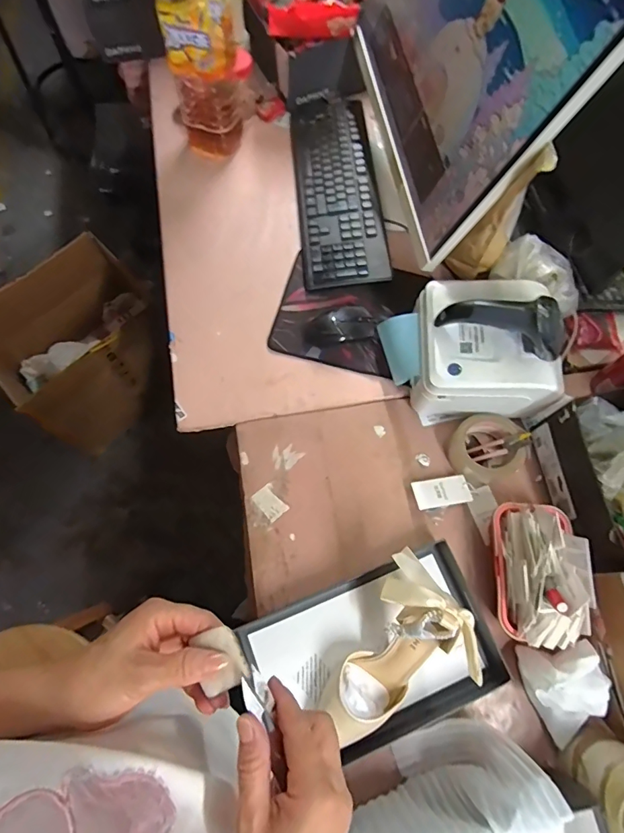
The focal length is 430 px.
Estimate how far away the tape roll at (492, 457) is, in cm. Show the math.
Edge pixels: (447, 449), (526, 449)
Real size ≈ 11.8 cm
Size in pixels = 526 - 447 = 79 px
Distance from the camera = focal length · real size / size in pixels = 430 · 11.8 / 79 = 64.2 cm
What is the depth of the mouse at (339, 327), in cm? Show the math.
Edge pixels: (303, 333), (376, 320)
Real size ≈ 12.2 cm
Size in pixels = √((376 - 303)² + (333 - 320)²) = 74 px
Distance from the camera = focal length · real size / size in pixels = 430 · 12.2 / 74 = 70.9 cm
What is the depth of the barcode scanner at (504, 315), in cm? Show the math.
Edge pixels: (439, 312), (562, 350)
Real size ≈ 16.7 cm
Size in pixels = √((562 - 439)² + (350 - 312)²) = 129 px
Distance from the camera = focal length · real size / size in pixels = 430 · 16.7 / 129 = 55.7 cm
